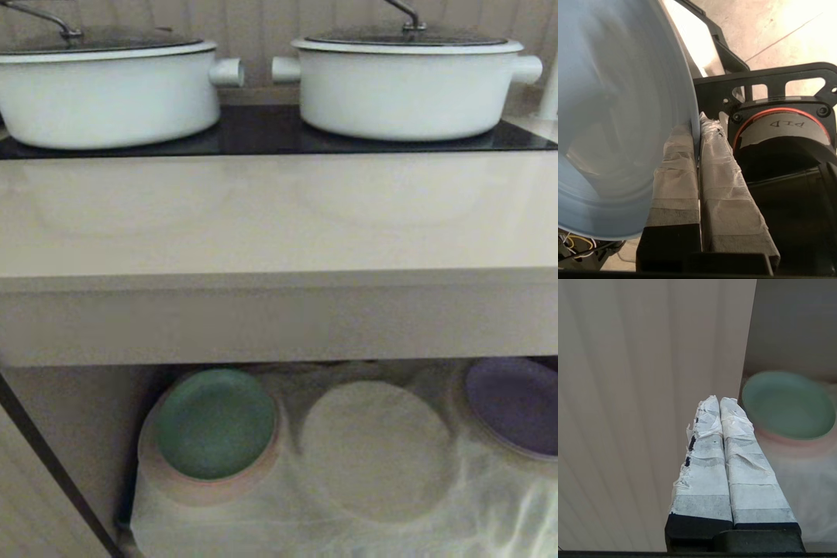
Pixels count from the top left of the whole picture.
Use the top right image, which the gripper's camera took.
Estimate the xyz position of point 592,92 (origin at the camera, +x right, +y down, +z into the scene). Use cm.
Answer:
(-7.3, -3.3, 16.9)

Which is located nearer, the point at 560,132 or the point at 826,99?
the point at 560,132

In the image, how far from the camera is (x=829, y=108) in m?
0.25

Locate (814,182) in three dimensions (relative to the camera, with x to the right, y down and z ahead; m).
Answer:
(0.071, 0.027, 0.161)

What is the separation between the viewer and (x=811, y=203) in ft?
0.51

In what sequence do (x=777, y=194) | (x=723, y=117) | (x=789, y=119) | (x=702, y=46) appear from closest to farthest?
(x=777, y=194) < (x=789, y=119) < (x=723, y=117) < (x=702, y=46)

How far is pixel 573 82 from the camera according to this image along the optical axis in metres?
0.17

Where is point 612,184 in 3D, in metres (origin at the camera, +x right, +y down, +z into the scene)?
(-0.067, 0.036, 0.193)

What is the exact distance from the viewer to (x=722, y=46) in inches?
21.76

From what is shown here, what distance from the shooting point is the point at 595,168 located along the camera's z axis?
0.634ft

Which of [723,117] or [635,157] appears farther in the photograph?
[723,117]

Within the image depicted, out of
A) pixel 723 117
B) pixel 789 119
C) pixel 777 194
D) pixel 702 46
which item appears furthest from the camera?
pixel 702 46

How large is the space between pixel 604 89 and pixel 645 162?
0.188 feet

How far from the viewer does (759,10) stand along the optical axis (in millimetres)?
719

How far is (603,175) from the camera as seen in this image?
19.4 cm

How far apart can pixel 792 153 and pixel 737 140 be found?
0.07 meters

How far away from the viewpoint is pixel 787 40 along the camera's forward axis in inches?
29.15

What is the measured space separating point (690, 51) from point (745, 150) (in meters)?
0.38

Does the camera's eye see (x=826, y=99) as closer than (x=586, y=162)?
No

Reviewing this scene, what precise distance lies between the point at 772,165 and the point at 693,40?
1.358 ft

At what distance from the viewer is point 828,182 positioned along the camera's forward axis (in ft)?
0.52

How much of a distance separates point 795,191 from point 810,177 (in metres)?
0.01

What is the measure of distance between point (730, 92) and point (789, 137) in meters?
0.09
